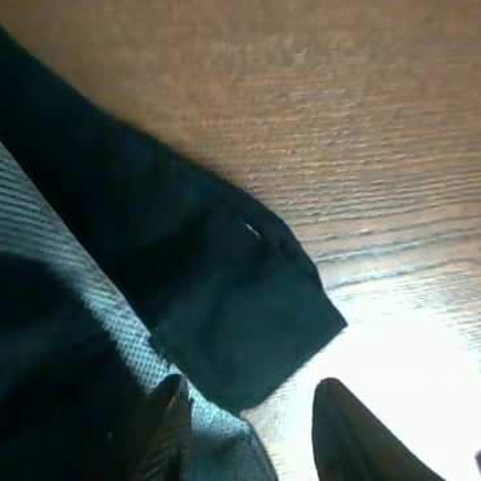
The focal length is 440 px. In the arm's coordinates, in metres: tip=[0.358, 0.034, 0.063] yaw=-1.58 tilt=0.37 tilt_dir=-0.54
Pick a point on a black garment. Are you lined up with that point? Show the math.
Black garment: at (205, 261)
Where the gripper would land: (212, 306)
Gap right in the picture ≈ -0.002 m
Gap up in the picture ≈ 0.017 m
Picture right, in the arm's axes = (cos(yaw), sin(yaw)) = (cos(-1.58), sin(-1.58)) = (-0.009, -1.000)
Picture up, in the arm's axes = (-sin(yaw), cos(yaw)) = (1.000, -0.009)
Move = gap right * picture right + gap up * picture up = -0.002 * (-0.009, -1.000) + 0.017 * (1.000, -0.009) = (0.017, 0.002) m
Target = tip + move = (0.358, 0.034) + (0.017, 0.002) = (0.375, 0.036) m
Distance to move = sqrt(0.017^2 + 0.002^2) = 0.017 m
Lined up (within 0.02 m)? 0.017 < 0.02, so yes
